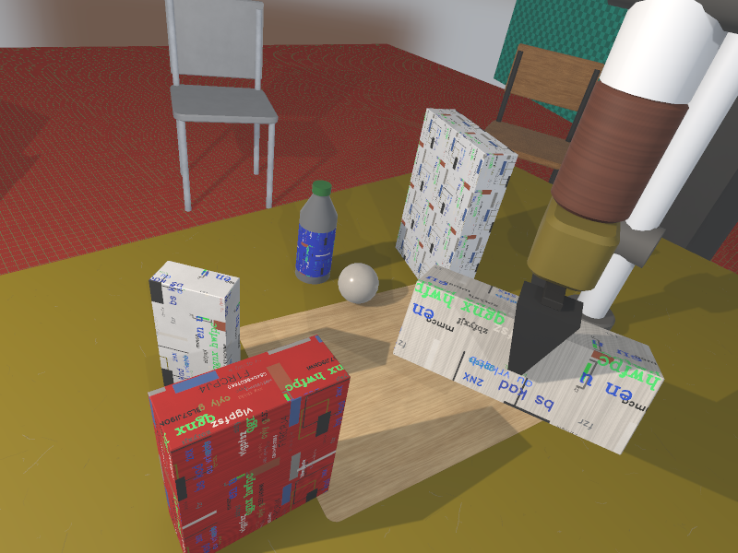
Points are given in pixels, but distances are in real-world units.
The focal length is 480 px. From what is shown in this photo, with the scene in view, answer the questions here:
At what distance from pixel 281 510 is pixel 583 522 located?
34.2 centimetres

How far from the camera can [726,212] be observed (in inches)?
61.18

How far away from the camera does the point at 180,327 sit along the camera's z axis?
535 mm

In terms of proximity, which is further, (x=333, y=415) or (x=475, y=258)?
(x=475, y=258)

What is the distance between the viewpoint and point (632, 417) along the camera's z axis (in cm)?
35.9

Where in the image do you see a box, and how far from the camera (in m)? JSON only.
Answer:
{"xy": [558, 389], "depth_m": 0.374}

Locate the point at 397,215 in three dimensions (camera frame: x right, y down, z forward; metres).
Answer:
(0.063, -0.137, 1.066)

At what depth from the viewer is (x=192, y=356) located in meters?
0.56

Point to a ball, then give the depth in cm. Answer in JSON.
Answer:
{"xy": [358, 283], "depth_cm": 75.3}

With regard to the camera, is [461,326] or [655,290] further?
[655,290]

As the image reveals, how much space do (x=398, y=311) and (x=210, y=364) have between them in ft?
1.10

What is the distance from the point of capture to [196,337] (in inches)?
21.25

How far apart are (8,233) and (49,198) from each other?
0.30 m

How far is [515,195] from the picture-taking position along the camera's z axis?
1253mm

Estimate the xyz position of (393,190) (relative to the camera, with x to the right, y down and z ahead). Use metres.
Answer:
(0.060, -0.210, 1.165)

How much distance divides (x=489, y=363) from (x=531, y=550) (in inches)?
10.44

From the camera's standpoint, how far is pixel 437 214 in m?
0.79

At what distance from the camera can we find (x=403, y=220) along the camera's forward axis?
910 millimetres

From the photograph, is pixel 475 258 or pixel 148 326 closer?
pixel 148 326
